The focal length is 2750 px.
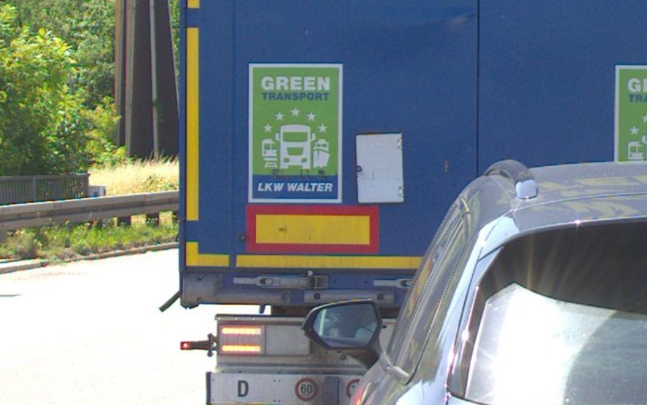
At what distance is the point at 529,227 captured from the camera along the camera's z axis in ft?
16.4

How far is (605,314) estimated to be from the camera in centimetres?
456

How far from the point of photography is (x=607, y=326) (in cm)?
452

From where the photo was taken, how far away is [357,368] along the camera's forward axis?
23.4 ft

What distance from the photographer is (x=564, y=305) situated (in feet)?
15.1
